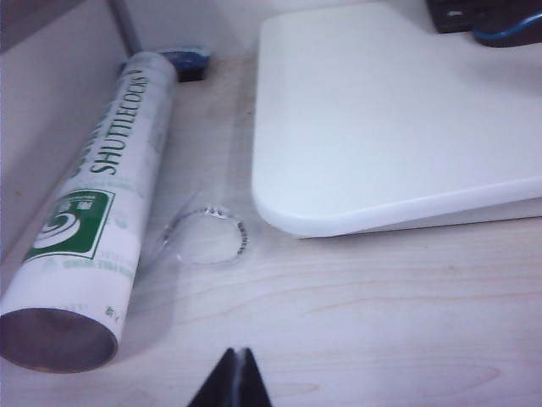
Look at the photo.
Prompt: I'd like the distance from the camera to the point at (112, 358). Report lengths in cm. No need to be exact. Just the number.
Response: 22

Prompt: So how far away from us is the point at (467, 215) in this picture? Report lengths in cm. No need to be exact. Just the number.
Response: 27

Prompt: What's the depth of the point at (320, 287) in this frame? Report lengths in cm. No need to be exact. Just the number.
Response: 26

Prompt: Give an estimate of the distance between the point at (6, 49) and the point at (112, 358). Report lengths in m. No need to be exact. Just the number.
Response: 0.30

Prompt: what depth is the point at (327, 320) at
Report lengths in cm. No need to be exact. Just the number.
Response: 24

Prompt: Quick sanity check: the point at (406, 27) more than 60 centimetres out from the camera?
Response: no

